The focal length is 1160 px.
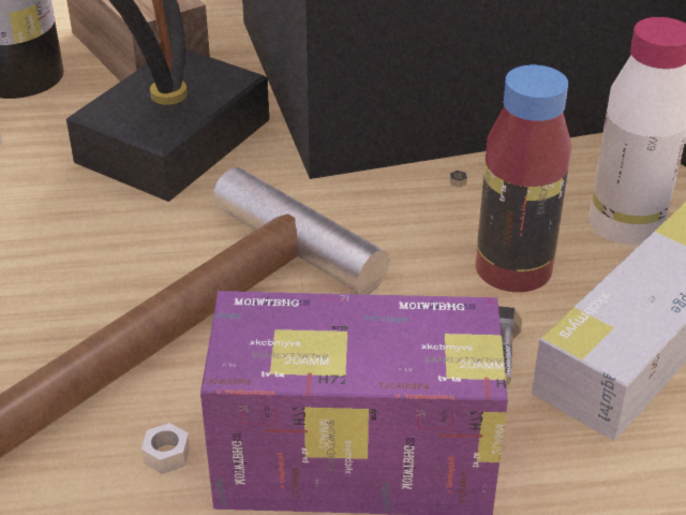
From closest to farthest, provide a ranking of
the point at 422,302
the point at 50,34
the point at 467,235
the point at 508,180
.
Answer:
the point at 422,302, the point at 508,180, the point at 467,235, the point at 50,34

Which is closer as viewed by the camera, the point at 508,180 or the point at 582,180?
the point at 508,180

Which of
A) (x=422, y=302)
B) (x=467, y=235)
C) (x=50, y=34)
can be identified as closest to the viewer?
(x=422, y=302)

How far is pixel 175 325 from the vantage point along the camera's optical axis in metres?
0.578

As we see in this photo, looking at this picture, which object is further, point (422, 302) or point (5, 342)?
point (5, 342)

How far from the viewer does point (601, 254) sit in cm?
64.6

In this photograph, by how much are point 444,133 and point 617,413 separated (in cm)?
23.7

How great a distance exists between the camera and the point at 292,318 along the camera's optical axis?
0.496m

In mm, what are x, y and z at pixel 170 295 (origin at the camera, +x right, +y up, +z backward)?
(-86, -19, -582)

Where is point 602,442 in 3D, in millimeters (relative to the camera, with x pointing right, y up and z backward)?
(121, -86, -542)

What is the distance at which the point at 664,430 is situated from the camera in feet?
1.796

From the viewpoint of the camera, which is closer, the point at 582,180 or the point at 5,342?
the point at 5,342

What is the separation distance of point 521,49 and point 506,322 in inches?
7.22

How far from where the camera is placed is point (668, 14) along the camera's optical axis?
0.694 metres

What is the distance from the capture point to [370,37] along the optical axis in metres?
0.649

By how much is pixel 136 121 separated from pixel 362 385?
28.5cm

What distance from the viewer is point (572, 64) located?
0.699 m

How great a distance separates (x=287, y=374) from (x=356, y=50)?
0.808 ft

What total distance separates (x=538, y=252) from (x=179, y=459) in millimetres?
215

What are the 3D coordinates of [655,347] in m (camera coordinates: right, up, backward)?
(0.144, -0.041, -0.536)

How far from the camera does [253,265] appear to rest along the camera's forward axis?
0.608m

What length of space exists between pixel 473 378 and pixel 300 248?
0.183 meters

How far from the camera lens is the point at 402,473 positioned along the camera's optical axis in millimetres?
491
